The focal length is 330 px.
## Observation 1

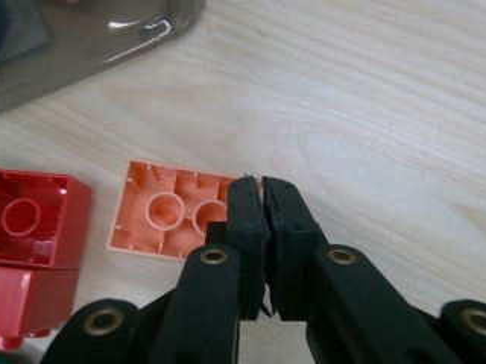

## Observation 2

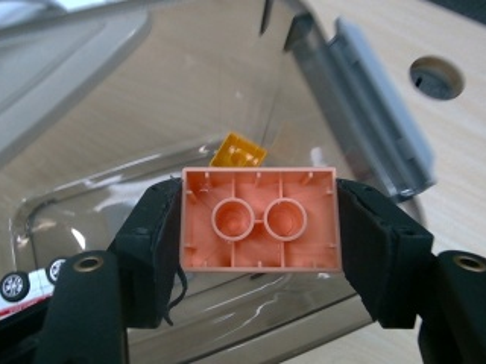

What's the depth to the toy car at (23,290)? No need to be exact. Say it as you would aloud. eighteen centimetres
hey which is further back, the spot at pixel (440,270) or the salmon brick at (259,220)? the salmon brick at (259,220)
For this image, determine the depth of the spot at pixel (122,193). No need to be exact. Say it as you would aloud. twenty-five centimetres
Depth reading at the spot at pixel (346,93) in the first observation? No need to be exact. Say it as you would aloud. fifteen centimetres
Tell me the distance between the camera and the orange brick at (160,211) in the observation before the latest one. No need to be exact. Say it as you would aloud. twelve centimetres
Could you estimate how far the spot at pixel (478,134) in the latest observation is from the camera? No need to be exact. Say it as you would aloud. twenty-nine centimetres
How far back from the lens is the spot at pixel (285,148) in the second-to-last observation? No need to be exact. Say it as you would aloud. fourteen centimetres
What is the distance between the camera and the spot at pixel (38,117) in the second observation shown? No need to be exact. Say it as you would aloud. twenty-six centimetres
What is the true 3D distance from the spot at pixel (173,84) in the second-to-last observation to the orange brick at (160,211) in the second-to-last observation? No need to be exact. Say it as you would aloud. six centimetres
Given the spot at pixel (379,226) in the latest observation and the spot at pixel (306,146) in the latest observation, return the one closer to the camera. the spot at pixel (379,226) in the latest observation
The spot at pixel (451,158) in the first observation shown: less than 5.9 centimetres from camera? no
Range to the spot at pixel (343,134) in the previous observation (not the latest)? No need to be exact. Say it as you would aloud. fourteen centimetres
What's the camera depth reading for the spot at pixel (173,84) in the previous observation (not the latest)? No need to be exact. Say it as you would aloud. fifteen centimetres
